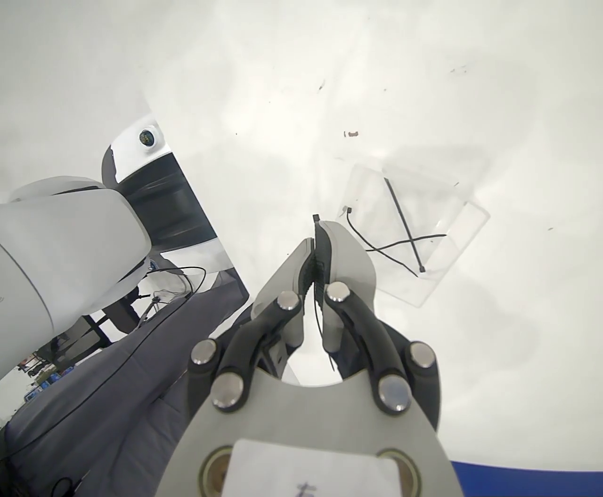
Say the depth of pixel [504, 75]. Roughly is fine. Roughly 13 cm from the viewpoint.
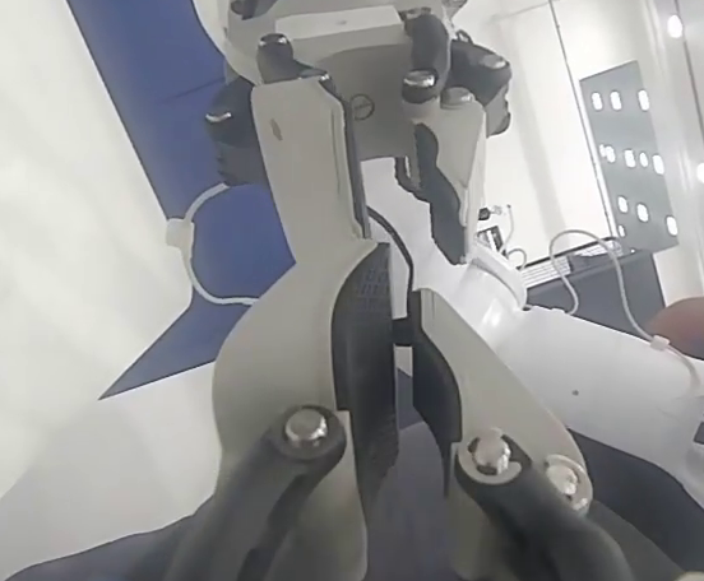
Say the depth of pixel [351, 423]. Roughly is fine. Roughly 10 cm from the viewpoint.
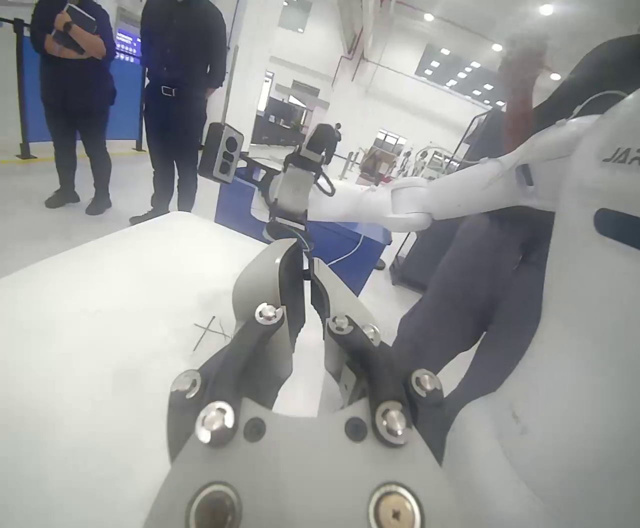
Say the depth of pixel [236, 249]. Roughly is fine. Roughly 73 cm from the viewpoint.
